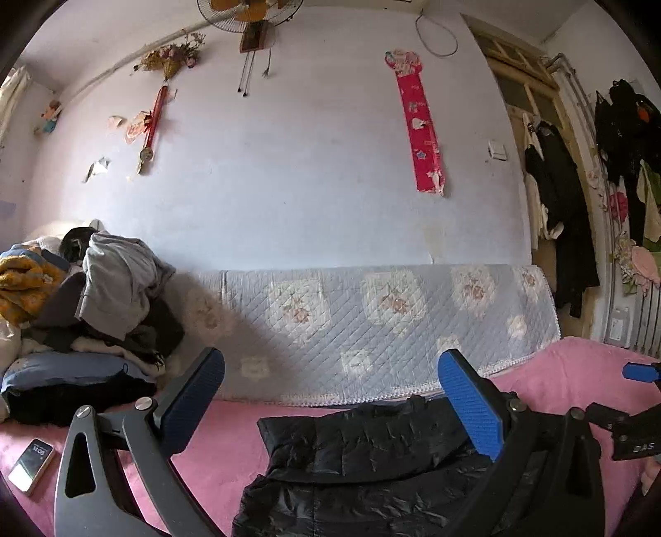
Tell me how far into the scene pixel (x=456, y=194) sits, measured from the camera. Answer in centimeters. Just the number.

87.8

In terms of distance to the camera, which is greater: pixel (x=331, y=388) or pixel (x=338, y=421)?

pixel (x=331, y=388)

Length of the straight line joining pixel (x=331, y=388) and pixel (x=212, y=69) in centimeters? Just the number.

144.3

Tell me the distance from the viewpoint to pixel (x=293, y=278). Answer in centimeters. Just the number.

77.9

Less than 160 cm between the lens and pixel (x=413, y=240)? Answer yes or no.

Yes

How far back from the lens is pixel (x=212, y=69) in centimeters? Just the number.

84.6

